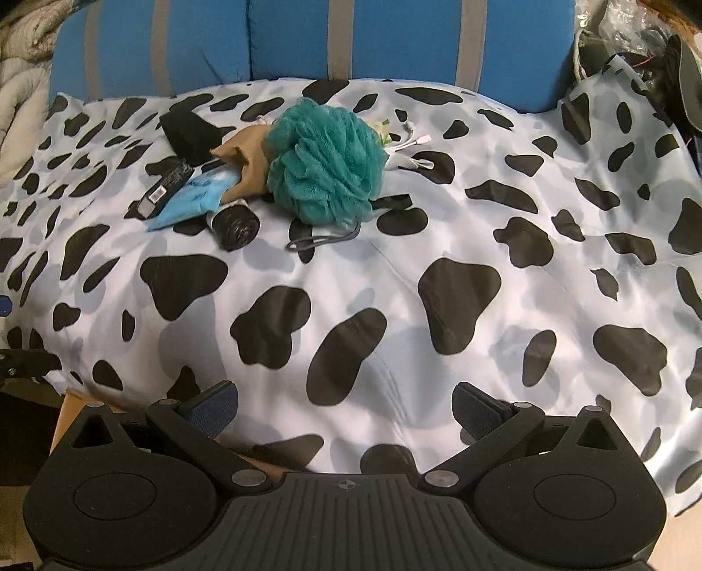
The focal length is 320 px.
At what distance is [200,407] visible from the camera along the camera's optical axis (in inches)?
3.81

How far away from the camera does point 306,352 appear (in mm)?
256

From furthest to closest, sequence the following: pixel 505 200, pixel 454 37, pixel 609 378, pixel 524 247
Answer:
pixel 454 37 → pixel 505 200 → pixel 524 247 → pixel 609 378

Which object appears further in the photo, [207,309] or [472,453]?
[207,309]

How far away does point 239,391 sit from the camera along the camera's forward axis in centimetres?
25.2

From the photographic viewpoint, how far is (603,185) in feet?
1.074

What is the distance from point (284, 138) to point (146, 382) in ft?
0.849

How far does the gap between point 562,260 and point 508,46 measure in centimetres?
39.6

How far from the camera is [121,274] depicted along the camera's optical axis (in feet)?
0.970

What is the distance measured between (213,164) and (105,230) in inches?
6.70

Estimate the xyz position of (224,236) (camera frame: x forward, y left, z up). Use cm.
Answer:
(29.2, 11.5, 6.6)

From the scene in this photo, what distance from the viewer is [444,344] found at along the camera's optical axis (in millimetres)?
243

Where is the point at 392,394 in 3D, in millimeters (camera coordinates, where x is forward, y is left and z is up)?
(237, -34, -65)

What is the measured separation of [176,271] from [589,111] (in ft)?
2.021

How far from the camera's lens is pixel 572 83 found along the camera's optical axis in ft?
1.183

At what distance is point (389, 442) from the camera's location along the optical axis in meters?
0.234

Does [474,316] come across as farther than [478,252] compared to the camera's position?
No

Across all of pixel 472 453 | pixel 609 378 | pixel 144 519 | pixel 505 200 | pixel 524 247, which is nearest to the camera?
pixel 144 519

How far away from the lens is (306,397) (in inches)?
9.71

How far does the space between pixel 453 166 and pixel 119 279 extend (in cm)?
40.3

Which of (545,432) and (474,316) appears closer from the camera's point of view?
(545,432)

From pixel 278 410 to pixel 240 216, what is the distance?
178 millimetres

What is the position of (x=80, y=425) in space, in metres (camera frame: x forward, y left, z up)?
(0.063, 0.073, -0.032)
